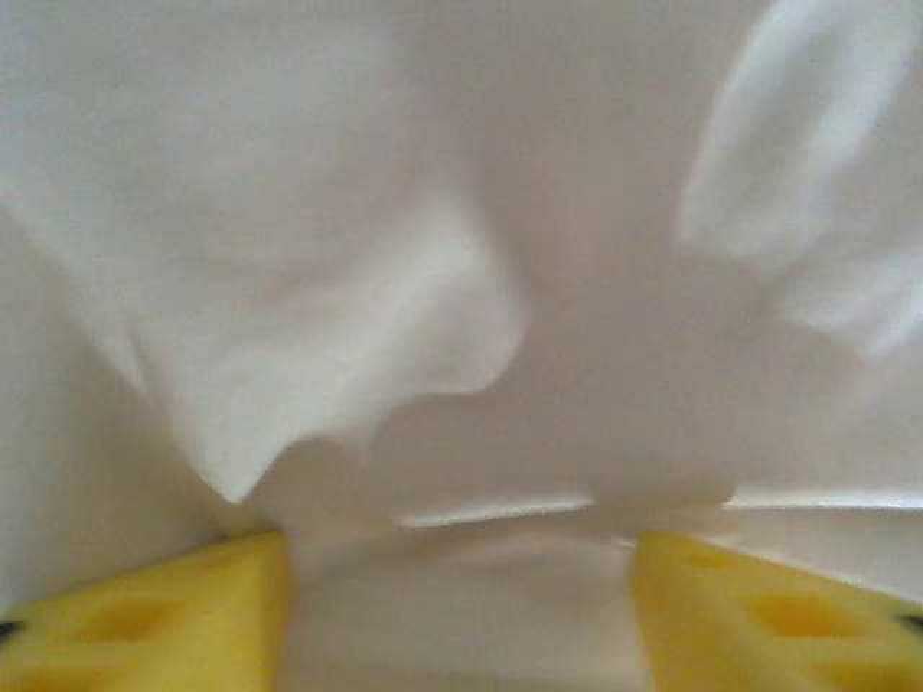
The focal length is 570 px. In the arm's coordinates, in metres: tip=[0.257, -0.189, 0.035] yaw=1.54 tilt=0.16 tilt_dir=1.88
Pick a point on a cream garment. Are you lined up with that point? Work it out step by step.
Cream garment: pixel (434, 289)
Going straight down, the gripper lands at: (444, 498)
Gap right in the picture ≈ 0.000 m
Gap up in the picture ≈ 0.042 m
Picture right, in the arm's axes = (cos(yaw), sin(yaw)) = (cos(1.54), sin(1.54)) = (0.031, 1.000)
Picture up, in the arm's axes = (-sin(yaw), cos(yaw)) = (-1.000, 0.031)
Move = gap right × picture right + gap up × picture up = 0.000 × (0.031, 1.000) + 0.042 × (-1.000, 0.031) = (-0.042, 0.001) m
New position = tip + move = (0.257, -0.189) + (-0.042, 0.001) = (0.215, -0.188) m
Length of the move = √((-0.042)² + 0.001²) = 0.042 m
Lined up (within 0.02 m)? 0.042 ≥ 0.02, so no
